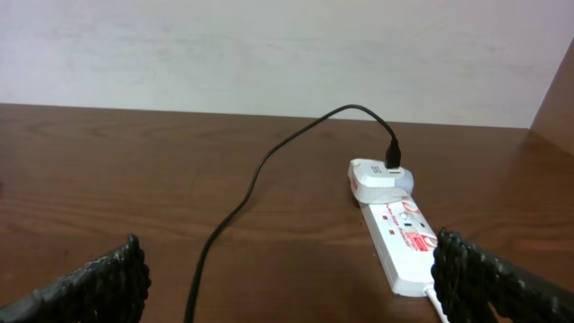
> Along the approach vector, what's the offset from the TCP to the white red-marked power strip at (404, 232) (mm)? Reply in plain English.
172 millimeters along the approach axis.
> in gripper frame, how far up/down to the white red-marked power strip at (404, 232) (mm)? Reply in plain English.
You'd move 122 millimeters down.
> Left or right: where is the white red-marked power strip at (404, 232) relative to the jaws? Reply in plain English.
From what I can see, right.
